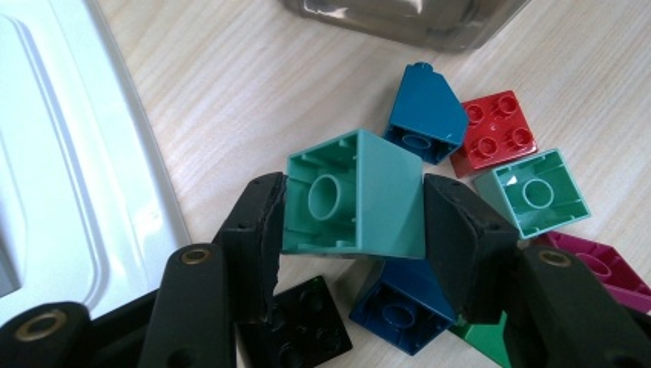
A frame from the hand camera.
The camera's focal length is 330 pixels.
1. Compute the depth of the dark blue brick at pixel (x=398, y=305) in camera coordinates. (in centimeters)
13.2 centimeters
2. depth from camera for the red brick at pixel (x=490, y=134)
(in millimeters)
150 millimeters
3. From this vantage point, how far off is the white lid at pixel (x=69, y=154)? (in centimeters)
16.3 centimeters
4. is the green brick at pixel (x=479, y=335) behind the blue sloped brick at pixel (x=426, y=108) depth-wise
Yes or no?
No
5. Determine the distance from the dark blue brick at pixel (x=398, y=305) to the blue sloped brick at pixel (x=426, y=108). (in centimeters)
8.2 centimeters
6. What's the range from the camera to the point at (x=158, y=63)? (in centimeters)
18.1 centimeters
